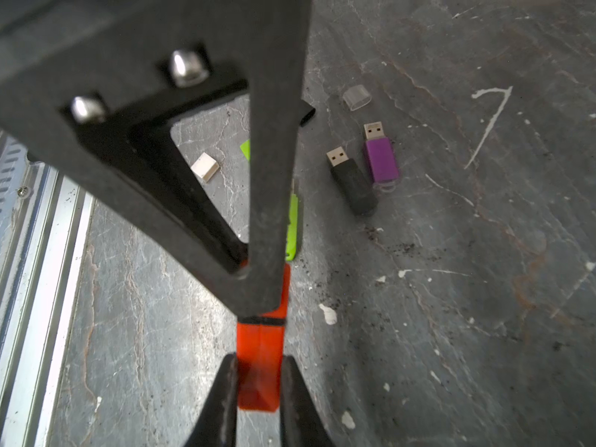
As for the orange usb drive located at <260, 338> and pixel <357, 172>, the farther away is pixel <357, 172>.
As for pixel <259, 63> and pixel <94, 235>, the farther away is pixel <94, 235>.
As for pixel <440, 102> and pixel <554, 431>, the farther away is pixel <440, 102>.
